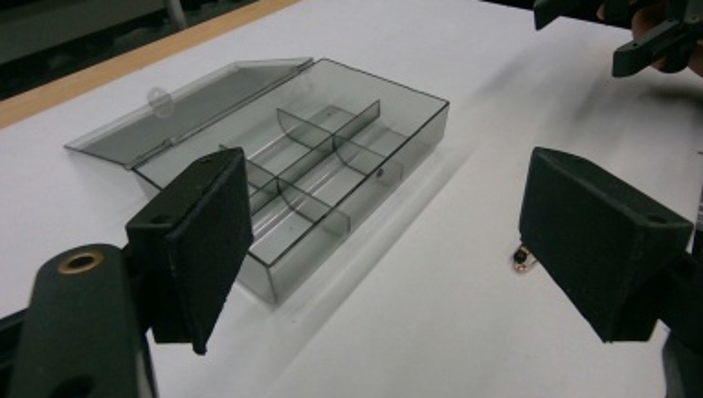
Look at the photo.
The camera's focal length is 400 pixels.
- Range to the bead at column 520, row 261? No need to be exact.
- About 238 mm
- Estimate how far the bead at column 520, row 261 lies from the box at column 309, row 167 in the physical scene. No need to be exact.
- About 157 mm
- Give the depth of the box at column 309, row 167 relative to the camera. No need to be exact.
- About 295 mm
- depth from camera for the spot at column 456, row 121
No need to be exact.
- About 349 mm
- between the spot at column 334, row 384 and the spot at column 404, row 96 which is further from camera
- The spot at column 404, row 96
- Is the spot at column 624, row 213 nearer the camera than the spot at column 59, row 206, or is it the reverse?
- The spot at column 624, row 213
